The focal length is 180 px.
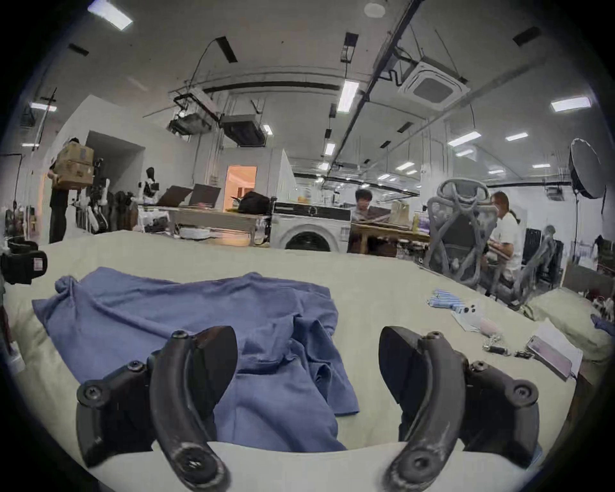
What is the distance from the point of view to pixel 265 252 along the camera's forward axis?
2.894ft

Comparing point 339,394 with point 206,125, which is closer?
point 339,394

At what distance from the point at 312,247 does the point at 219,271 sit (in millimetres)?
924

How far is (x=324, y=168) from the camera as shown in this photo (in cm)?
870.4

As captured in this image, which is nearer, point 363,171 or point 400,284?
point 400,284

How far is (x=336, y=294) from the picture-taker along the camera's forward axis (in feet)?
1.445

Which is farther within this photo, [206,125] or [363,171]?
[363,171]

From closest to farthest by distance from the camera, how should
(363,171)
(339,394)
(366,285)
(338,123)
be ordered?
(339,394) < (366,285) < (338,123) < (363,171)

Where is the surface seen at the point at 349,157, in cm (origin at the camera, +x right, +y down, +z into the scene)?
(211.6, -449.4, 833.2)

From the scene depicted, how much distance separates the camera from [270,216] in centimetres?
131.6

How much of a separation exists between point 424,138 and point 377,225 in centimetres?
690.0

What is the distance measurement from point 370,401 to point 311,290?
243mm

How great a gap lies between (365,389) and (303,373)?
79mm

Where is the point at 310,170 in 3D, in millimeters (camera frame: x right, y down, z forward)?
(179, -3829, 8710)

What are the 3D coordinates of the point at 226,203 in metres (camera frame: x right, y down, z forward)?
(-2.910, -1.527, 6.047)

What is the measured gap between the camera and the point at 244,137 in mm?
5033

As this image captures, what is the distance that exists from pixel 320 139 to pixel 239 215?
887.0 centimetres

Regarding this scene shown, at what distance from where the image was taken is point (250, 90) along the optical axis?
4675 millimetres

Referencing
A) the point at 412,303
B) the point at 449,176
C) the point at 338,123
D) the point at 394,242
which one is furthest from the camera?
the point at 338,123

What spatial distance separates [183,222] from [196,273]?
41.00 inches

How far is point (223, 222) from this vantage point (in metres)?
1.162

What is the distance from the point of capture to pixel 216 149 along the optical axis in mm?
5336

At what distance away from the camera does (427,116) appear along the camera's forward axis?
473.0cm
